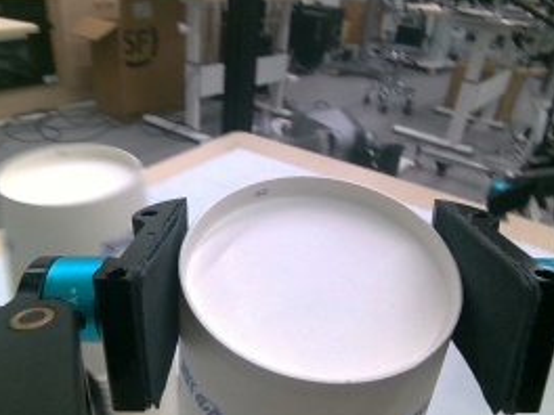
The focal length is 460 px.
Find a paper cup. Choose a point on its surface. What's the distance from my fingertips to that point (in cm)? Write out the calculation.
Where the fingertips would meet: pixel (310, 253), depth: about 11.2 cm
Paper cup: pixel (320, 275), depth: about 8.5 cm
Ahead = object depth - fingertip depth = 8.5 - 11.2 = -2.7 cm
Right of the fingertips: about -0.1 cm
Down from the fingertips: about 0.3 cm
Straight-line distance = sqrt(ahead^2 + right^2 + down^2) = sqrt((-2.7)^2 + (-0.1)^2 + 0.3^2) = 2.7 cm
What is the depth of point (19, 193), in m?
0.16
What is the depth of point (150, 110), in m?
2.60
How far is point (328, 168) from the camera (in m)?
0.71
